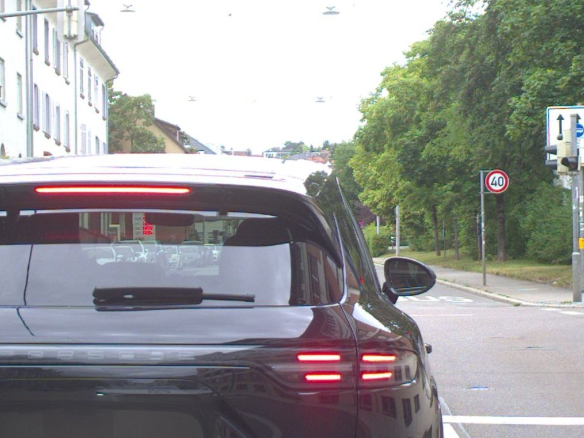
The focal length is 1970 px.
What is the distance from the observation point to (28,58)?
73.2m

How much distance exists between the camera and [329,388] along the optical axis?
17.8 ft

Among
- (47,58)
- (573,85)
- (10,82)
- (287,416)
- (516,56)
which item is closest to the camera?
(287,416)

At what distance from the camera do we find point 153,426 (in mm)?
5375

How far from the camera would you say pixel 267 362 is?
17.5ft

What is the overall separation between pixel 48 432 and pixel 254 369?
59 centimetres

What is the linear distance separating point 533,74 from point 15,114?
24.3m

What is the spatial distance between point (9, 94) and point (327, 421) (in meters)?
64.2

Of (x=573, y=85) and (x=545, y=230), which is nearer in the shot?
(x=573, y=85)

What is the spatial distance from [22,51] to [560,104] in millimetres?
31764

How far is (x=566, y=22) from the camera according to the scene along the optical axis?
44.1 metres

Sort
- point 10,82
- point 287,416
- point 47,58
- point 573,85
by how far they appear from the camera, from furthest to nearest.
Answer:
point 47,58 → point 10,82 → point 573,85 → point 287,416

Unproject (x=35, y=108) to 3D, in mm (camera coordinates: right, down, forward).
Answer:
(-9620, -4119, 74122)

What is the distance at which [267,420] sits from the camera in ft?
17.5

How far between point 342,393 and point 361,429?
150mm

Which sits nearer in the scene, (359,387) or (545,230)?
(359,387)

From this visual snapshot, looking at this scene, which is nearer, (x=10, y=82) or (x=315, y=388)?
(x=315, y=388)

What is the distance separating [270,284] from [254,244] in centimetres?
21

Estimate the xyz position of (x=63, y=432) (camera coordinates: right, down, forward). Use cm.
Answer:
(-62, 58, 537)

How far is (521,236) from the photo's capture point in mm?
75562

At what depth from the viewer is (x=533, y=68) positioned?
51598 mm

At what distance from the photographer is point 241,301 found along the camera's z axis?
5397 mm

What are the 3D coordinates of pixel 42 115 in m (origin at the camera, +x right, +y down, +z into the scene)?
(-9.61, -3.95, 76.05)
